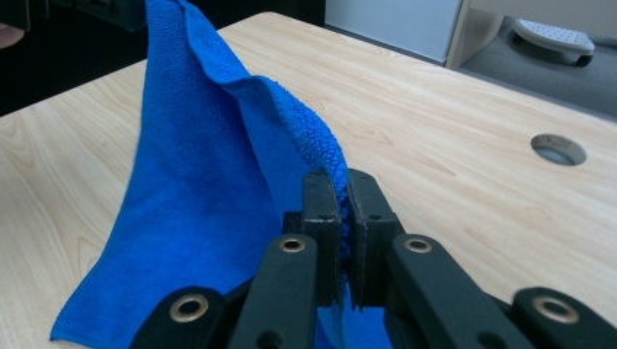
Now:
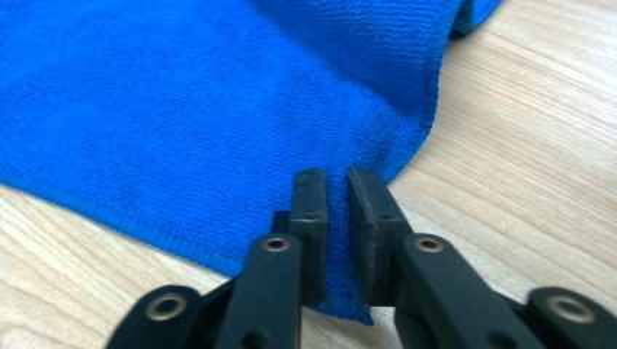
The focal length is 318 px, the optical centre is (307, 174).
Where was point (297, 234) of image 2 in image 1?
on the gripper
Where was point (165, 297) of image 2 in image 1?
on the gripper
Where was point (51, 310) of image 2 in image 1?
out of view
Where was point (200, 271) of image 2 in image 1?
out of view
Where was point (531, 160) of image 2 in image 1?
out of view
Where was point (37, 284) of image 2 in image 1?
out of view
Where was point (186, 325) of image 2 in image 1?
on the gripper
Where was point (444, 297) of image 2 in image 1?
on the gripper
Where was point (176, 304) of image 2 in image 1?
on the gripper
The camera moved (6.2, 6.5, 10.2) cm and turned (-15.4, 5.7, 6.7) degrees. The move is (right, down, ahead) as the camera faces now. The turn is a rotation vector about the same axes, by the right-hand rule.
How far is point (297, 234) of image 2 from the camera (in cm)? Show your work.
Match in image 1: it moves with the camera, so can't triangulate
Depth ≈ 7.3 cm
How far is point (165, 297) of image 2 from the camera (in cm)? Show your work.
Match in image 1: it moves with the camera, so can't triangulate
Depth ≈ 5.7 cm
